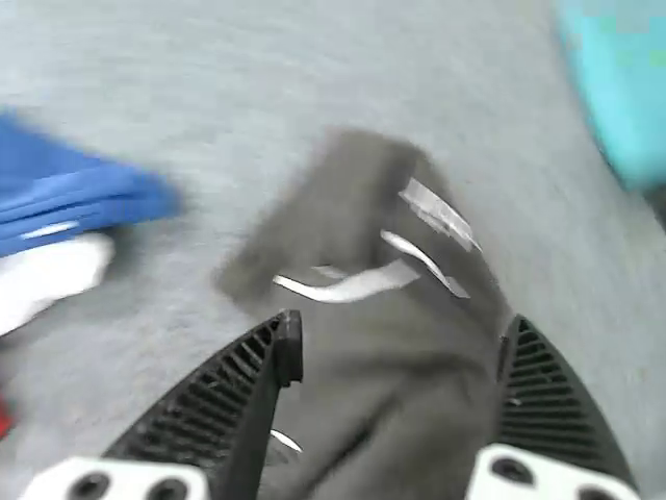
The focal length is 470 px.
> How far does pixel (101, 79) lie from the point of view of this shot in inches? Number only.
13
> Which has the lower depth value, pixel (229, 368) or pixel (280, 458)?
pixel (229, 368)
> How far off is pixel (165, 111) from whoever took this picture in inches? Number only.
13
